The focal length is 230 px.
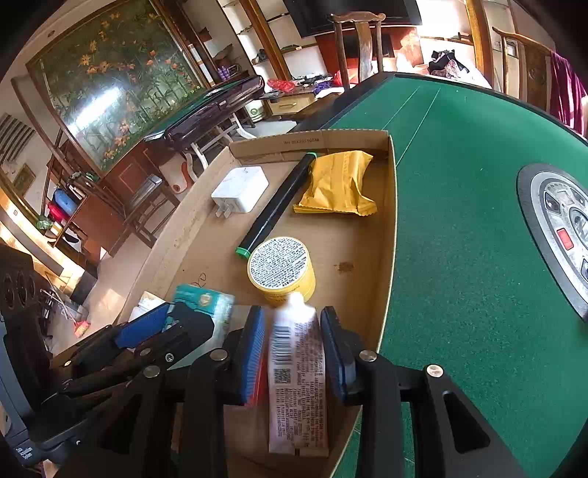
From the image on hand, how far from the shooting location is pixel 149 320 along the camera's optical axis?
14.2 centimetres

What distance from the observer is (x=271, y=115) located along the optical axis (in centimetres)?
235.7

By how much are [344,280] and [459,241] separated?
0.100 meters

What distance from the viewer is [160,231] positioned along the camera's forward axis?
5.758 ft

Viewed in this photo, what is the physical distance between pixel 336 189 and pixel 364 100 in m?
0.312

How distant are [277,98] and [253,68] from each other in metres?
1.363

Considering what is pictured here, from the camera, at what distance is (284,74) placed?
6.681 ft

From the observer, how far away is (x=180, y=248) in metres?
0.218

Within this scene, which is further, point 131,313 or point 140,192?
point 140,192

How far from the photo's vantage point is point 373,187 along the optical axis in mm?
193

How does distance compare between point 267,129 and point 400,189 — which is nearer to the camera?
point 400,189

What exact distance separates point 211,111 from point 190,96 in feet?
5.512

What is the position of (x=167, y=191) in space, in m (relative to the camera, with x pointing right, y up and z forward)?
(-0.850, 0.432, 1.352)

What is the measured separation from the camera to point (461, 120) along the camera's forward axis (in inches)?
8.89

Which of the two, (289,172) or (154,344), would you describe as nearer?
(154,344)

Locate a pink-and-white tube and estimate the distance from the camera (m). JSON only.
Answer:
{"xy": [296, 371], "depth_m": 0.116}

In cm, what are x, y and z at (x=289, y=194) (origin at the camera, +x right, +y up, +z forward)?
(-0.1, 5.5, 20.4)

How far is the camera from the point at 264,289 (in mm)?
128
